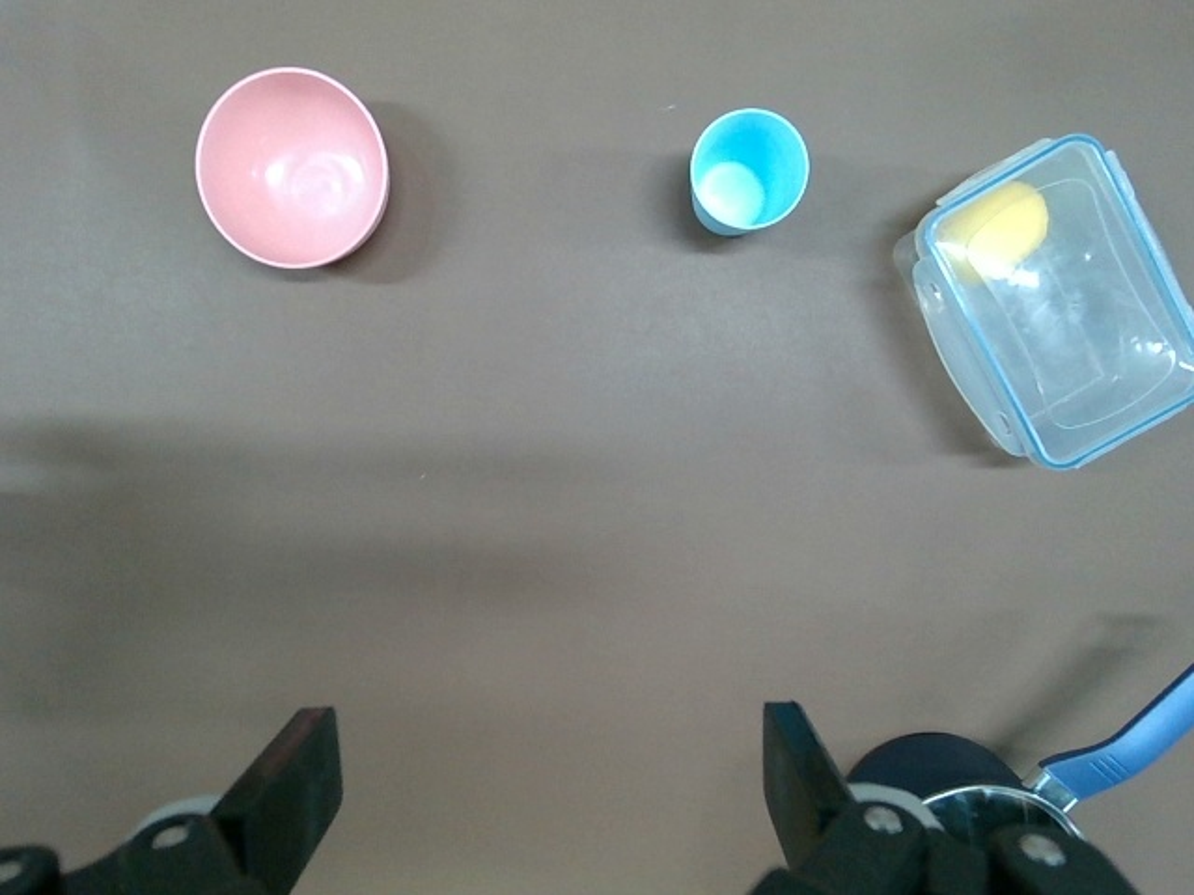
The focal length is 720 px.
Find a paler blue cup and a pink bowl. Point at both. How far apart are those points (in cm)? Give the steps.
Paler blue cup: at (749, 172), depth ≈ 54.5 cm
Pink bowl: at (291, 168), depth ≈ 54.0 cm
Offset across the image ≈ 34.5 cm
Depth offset = 54.5 - 54.0 = 0.5 cm
Total distance = sqrt(offset across the image^2 + depth offset^2) = sqrt(34.5^2 + 0.5^2) = 34.5 cm
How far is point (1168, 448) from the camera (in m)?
0.567
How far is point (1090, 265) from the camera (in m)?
0.497
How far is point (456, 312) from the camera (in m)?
0.564
